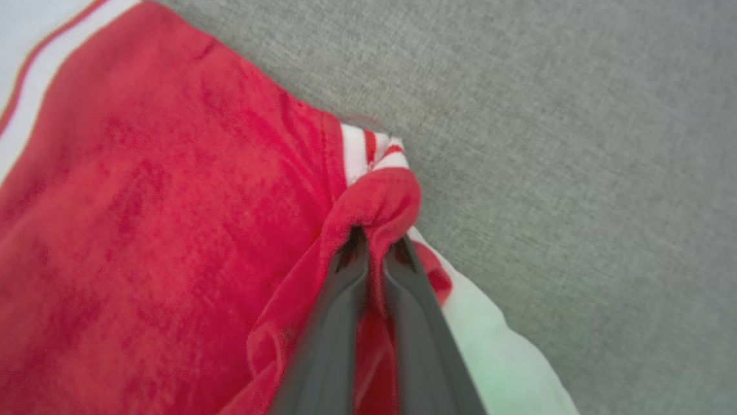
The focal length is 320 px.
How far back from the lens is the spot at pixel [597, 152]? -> 4.4 inches.
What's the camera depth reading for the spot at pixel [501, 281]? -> 4.3 inches.
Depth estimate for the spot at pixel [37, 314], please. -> 3.6 inches.
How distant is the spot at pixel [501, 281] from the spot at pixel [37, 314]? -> 5.9 inches.
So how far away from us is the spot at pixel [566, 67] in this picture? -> 4.2 inches.
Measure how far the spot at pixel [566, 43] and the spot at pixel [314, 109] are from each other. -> 3.6 inches.
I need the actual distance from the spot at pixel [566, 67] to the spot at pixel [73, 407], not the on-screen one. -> 7.9 inches.
